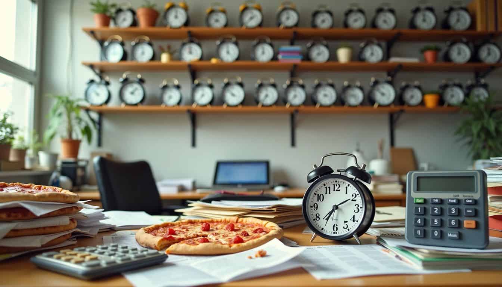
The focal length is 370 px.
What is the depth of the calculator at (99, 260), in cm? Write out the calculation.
Opposite edges: (36, 266), (167, 255)
True size ≈ 26.5 cm
Size in the image = √((167 − 36)² + (266 − 255)²) = 131 px
Distance from the camera = focal length × true size / size in the image = 370 × 26.5 / 131 = 74.8 cm
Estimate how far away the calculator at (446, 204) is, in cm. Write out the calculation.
Opposite edges: (405, 209), (488, 209)
True size ≈ 20.1 cm
Size in the image = 488 − 405 = 83 px
Distance from the camera = focal length × true size / size in the image = 370 × 20.1 / 83 = 89.6 cm
